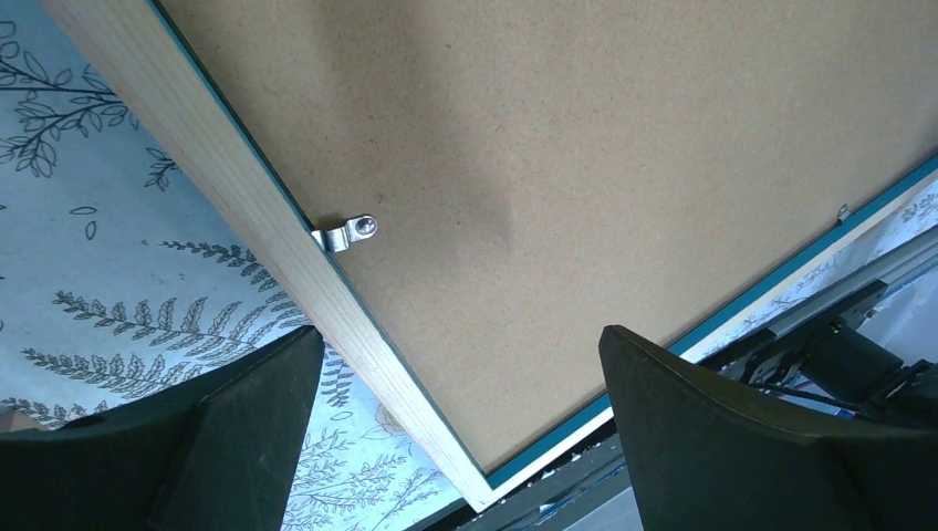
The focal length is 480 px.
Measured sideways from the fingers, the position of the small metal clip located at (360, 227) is 3.1 centimetres to the left.
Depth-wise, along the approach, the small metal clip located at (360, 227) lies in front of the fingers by 1.9 centimetres.
